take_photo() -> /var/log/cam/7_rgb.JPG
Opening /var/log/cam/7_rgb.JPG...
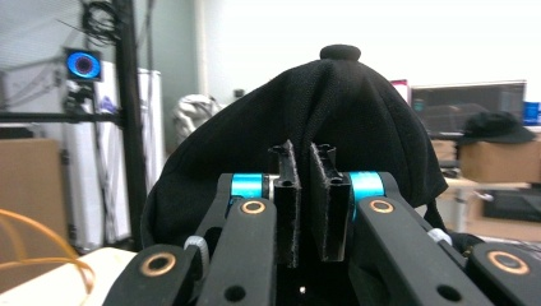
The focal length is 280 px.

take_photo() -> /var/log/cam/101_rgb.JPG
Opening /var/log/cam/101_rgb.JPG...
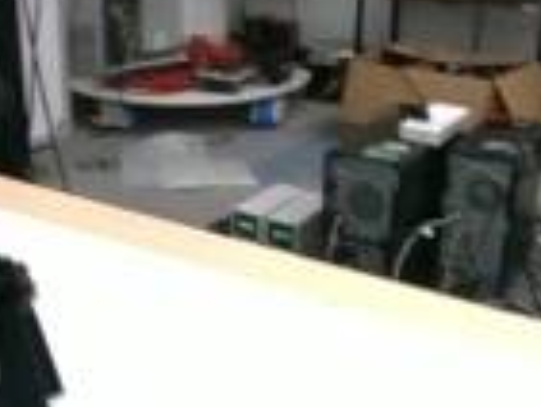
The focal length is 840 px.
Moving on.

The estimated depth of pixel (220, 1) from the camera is 3.25 metres.
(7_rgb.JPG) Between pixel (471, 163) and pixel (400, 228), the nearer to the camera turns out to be pixel (400, 228).
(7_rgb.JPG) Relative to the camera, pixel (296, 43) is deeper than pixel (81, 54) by 2.21 metres.
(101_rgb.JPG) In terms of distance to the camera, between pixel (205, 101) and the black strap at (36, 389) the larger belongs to pixel (205, 101).
